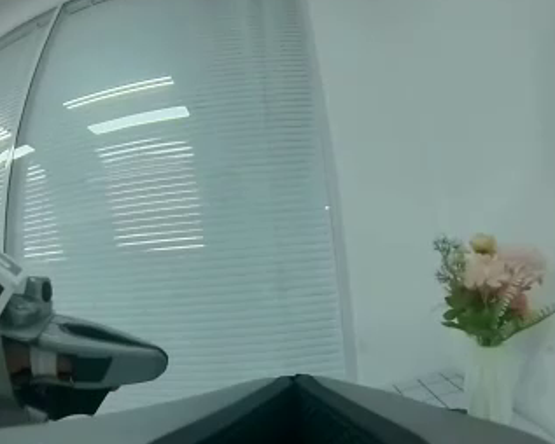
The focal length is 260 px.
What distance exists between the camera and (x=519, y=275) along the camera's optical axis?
24.0cm

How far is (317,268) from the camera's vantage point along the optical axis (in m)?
0.675

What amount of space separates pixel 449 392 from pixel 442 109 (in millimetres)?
710

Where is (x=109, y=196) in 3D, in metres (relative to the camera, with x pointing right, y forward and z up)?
(-0.493, 0.718, 0.082)

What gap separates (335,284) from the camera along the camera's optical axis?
0.653 m

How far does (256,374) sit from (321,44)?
997mm

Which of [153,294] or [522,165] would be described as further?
[153,294]

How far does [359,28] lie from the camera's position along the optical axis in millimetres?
780

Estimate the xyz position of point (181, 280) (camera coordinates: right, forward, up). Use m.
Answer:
(-0.258, 0.675, -0.152)

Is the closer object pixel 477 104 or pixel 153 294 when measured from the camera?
pixel 477 104

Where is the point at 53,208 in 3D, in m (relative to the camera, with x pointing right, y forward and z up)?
(-0.713, 0.716, 0.057)

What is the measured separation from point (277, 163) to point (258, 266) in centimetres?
28.6

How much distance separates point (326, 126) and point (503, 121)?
0.441 meters

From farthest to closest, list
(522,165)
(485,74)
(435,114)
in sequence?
(435,114) > (485,74) > (522,165)

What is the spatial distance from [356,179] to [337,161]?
0.226ft

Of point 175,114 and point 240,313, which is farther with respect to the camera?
point 175,114

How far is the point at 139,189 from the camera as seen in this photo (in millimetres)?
719

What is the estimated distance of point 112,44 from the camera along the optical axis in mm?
832

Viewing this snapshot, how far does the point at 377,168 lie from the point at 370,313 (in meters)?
0.384

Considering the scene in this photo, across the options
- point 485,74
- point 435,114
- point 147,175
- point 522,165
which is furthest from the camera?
point 147,175

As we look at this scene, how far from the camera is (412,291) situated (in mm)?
617

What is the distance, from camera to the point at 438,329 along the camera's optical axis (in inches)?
23.51

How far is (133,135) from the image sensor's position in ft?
2.461
